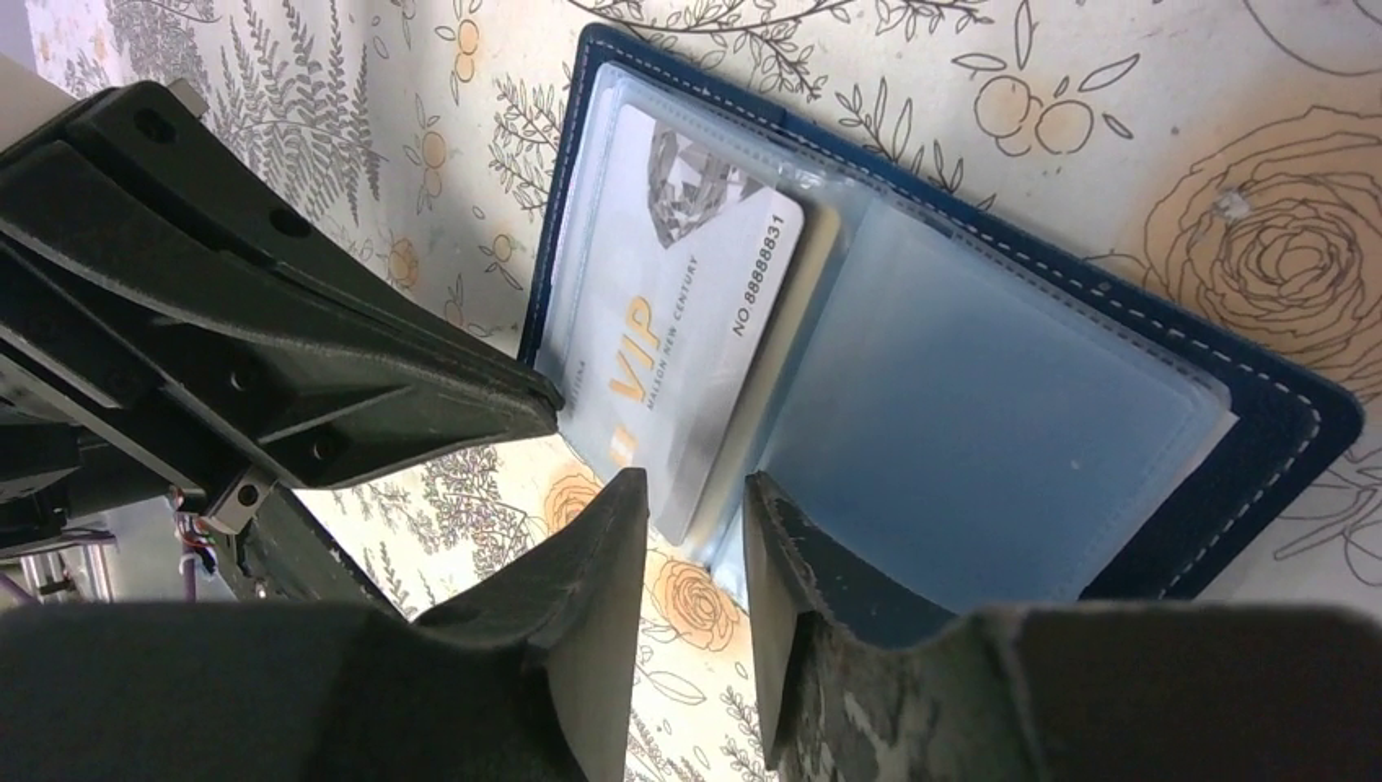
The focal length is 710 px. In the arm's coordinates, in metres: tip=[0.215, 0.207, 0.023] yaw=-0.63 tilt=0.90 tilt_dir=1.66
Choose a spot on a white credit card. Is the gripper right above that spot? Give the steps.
White credit card: at (693, 232)
Going straight down, the gripper lands at: (716, 475)
Error right in the image ≈ -0.005 m
Error up in the image ≈ 0.052 m
Image right, in the arm's axes = (cos(yaw), sin(yaw)) = (cos(-0.63), sin(-0.63)) = (0.808, -0.589)
Image up, in the arm's axes = (-sin(yaw), cos(yaw)) = (0.589, 0.808)
Move = error right × image right + error up × image up = -0.005 × (0.808, -0.589) + 0.052 × (0.589, 0.808) = (0.027, 0.045) m
New position = tip + move = (0.215, 0.207) + (0.027, 0.045) = (0.242, 0.252) m
Distance to move = √(0.027² + 0.045²) = 0.052 m
Lined up (within 0.02 m)? 0.052 ≥ 0.02, so no
